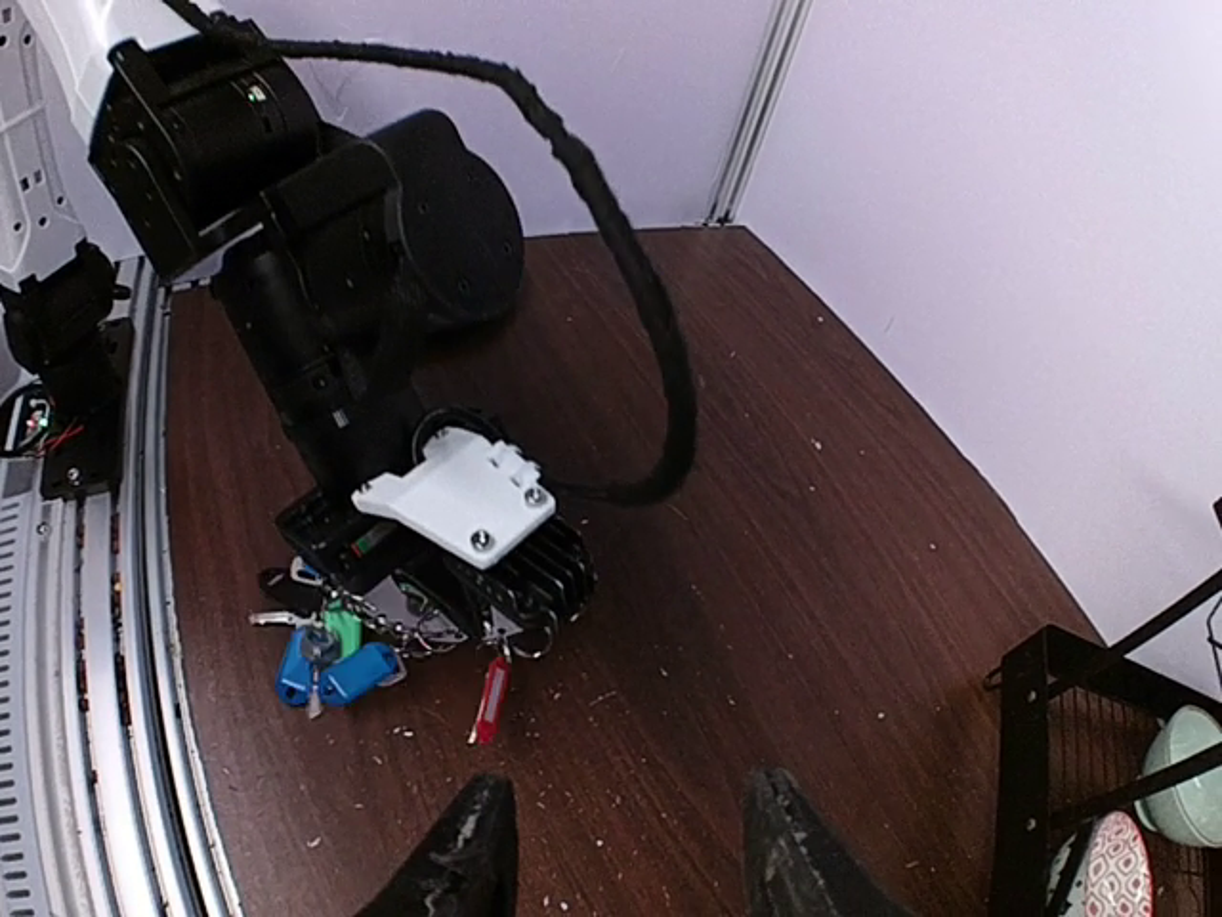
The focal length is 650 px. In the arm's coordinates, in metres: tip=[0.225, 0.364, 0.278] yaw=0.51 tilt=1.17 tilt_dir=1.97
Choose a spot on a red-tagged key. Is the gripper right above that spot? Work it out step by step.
Red-tagged key: pixel (485, 726)
Spot straight below the gripper: (514, 896)
Offset right in the picture ≈ -0.022 m
Offset up in the picture ≈ 0.095 m
Picture right, in the arm's axes = (cos(yaw), sin(yaw)) = (cos(0.51), sin(0.51)) = (0.873, 0.488)
Picture up, in the arm's axes = (-sin(yaw), cos(yaw)) = (-0.488, 0.873)
Move = offset right · picture right + offset up · picture up = -0.022 · (0.873, 0.488) + 0.095 · (-0.488, 0.873) = (-0.066, 0.072) m
Goal = tip + move = (0.225, 0.364) + (-0.066, 0.072) = (0.159, 0.436) m
Length of the move = √((-0.066)² + 0.072²) = 0.098 m
Lined up (within 0.02 m)? 0.098 ≥ 0.02, so no
